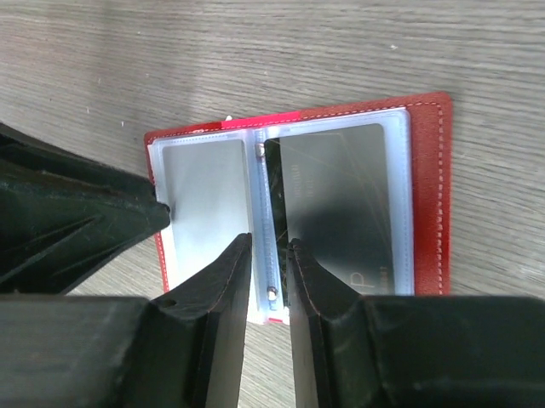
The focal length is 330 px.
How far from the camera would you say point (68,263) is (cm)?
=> about 14.8 centimeters
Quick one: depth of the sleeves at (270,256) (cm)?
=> about 16.0 centimeters
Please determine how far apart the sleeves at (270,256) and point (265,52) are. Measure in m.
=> about 0.094 meters
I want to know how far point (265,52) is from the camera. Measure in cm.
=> about 15.0 centimeters
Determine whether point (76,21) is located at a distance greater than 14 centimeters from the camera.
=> yes
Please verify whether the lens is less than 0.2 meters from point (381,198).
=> yes
